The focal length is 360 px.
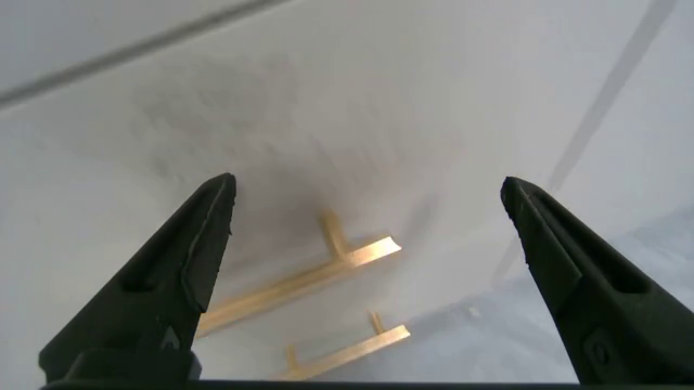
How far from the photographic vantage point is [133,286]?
0.267 ft

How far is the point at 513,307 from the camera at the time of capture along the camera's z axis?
0.526m

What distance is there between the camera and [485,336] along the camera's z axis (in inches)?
20.41

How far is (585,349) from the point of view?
0.085 metres

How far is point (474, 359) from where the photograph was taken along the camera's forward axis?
508 millimetres

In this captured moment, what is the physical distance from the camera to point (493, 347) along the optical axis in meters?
0.510

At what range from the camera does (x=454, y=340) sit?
523 millimetres

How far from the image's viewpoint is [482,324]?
52.5 cm
